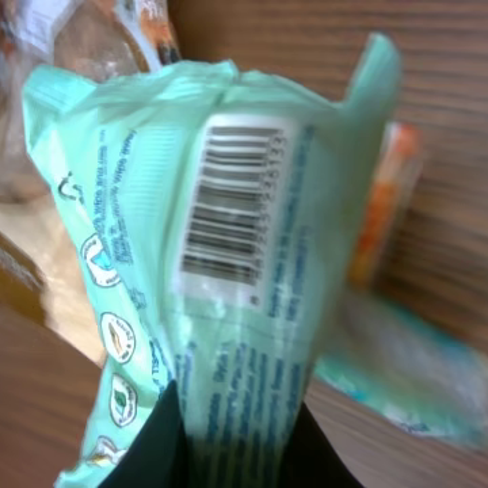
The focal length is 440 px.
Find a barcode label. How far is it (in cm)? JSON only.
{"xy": [244, 155], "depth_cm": 7.0}
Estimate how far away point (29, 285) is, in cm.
24.5
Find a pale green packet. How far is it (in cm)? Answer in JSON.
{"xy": [205, 164], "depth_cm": 7.2}
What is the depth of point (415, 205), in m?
0.193
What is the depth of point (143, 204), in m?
0.078
